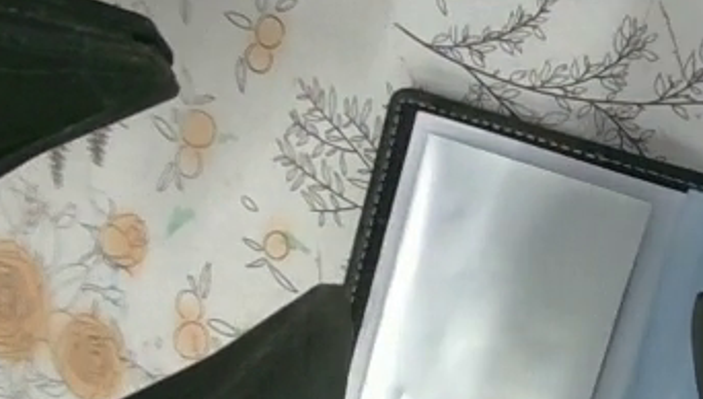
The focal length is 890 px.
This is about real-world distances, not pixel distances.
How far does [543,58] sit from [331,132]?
63mm

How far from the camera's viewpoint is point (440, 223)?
223mm

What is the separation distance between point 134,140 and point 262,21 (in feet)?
0.19

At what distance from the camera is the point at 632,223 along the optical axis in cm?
19.5

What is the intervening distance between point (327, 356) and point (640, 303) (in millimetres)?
88

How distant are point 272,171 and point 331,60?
3.5 cm

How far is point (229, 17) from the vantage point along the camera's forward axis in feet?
0.86

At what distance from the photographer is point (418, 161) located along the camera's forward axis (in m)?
0.23

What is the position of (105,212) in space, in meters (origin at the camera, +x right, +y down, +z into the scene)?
(-0.073, 0.004, 0.290)

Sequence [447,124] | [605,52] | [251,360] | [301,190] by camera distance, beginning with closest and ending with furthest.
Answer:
[251,360] < [605,52] < [447,124] < [301,190]

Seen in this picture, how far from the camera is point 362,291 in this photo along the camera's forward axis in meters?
0.24

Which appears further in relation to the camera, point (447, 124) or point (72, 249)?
point (72, 249)

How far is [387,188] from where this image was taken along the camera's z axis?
0.23 meters

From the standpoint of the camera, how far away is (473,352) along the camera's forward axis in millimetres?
218

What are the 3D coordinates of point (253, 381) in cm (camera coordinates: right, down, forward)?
(-1.0, 2.0, 10.4)

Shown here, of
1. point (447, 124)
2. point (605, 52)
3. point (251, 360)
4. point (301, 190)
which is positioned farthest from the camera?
point (301, 190)

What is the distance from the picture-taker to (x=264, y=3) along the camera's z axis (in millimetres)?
254

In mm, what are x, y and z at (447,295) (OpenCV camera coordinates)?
(24, 24, 222)

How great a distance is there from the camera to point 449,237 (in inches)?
8.73

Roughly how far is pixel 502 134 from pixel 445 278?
39 millimetres

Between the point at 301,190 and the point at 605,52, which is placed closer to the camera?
the point at 605,52

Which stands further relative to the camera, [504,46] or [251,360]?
[504,46]
